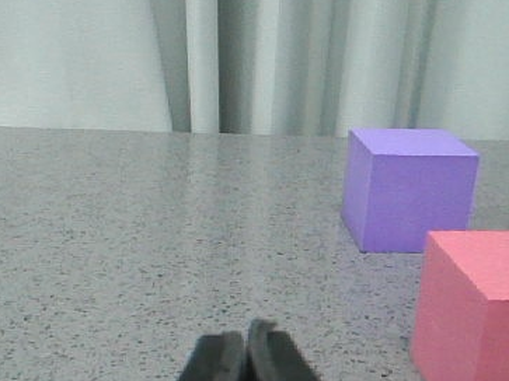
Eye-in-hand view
Input: how wide would u say the purple cube is
Output: ~8.0 centimetres
Input: Quick one: depth of the purple cube?
Output: ~38.6 centimetres
